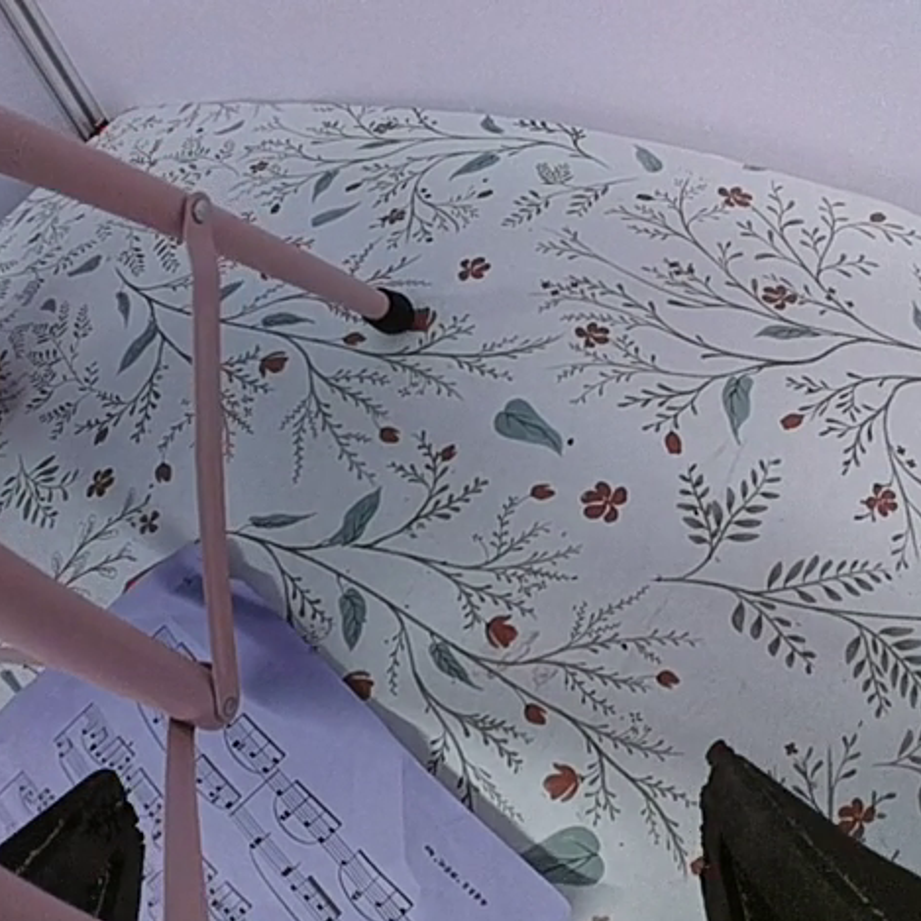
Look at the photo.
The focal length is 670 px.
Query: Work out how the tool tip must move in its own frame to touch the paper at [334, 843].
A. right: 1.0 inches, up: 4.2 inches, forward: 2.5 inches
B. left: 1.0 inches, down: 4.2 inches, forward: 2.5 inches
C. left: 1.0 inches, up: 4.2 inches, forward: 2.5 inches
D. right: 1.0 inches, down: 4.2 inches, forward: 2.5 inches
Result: B. left: 1.0 inches, down: 4.2 inches, forward: 2.5 inches
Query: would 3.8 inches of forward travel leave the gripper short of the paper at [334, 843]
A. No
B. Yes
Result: A. No
